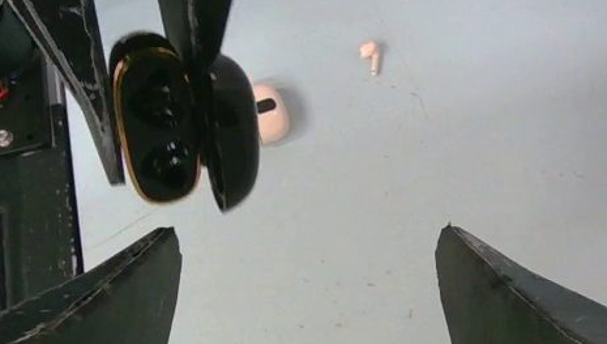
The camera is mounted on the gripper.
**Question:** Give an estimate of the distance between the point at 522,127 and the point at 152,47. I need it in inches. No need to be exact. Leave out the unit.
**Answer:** 16

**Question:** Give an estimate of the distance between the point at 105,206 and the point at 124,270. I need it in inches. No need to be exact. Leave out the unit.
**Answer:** 15

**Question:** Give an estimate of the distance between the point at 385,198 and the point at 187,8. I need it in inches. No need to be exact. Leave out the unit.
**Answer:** 13

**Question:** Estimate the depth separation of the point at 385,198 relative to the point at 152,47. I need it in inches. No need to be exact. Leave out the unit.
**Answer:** 12

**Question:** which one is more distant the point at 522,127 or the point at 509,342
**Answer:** point at 522,127

